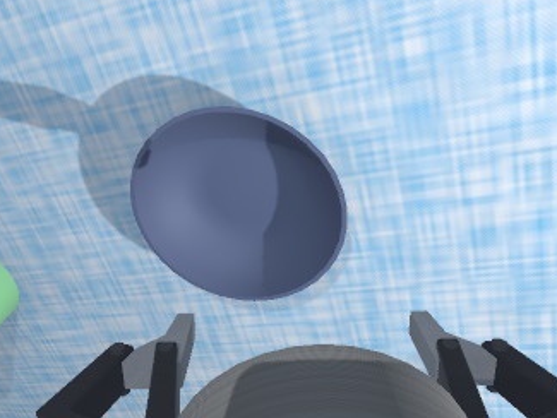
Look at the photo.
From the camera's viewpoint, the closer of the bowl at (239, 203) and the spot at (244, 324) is the bowl at (239, 203).
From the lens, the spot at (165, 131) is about 10.0 inches away.
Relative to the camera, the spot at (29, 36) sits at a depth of 10.9 inches.
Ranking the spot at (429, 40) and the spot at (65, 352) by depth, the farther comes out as the spot at (65, 352).
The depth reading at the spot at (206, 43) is 10.2 inches.
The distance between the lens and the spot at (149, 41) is 10.4 inches.
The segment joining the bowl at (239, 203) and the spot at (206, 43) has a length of 4.0 inches.
